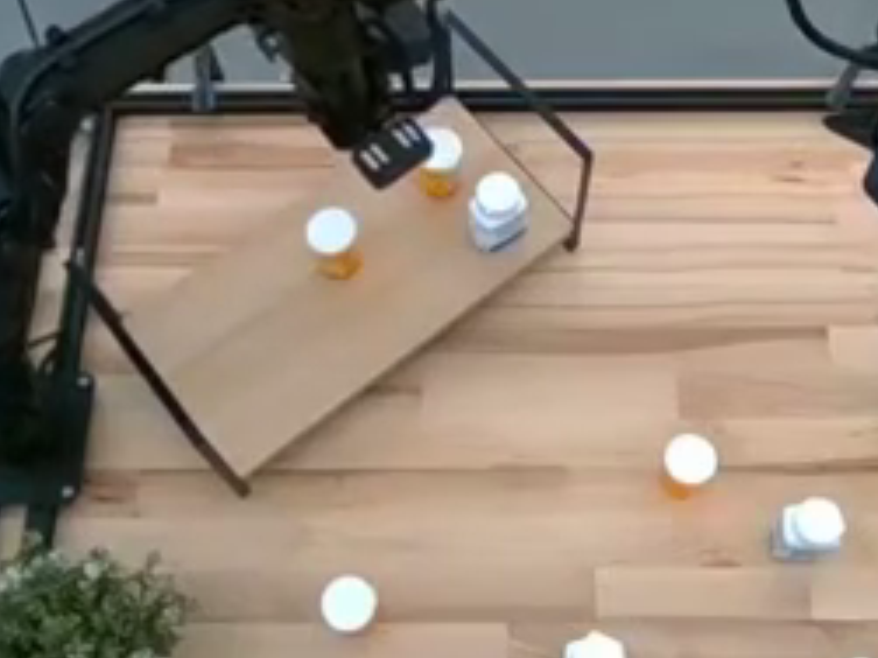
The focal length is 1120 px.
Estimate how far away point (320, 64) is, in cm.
80.5
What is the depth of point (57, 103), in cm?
68.1
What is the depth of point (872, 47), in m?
0.717
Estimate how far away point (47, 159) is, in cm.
70.6
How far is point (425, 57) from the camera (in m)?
0.874
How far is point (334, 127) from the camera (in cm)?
88.3
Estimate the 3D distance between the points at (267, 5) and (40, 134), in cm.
16.3
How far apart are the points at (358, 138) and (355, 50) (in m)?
0.067
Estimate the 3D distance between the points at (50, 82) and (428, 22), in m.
0.296
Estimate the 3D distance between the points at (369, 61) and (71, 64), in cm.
22.7
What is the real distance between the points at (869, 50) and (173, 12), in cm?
44.3
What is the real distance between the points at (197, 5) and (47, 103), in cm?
10.9
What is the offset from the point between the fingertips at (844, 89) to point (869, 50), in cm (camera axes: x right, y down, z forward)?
1.3, -2.3, -1.0
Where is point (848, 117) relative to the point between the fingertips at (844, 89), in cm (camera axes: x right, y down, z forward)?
-0.8, 2.3, -3.4
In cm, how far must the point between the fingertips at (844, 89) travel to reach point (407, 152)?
31.4
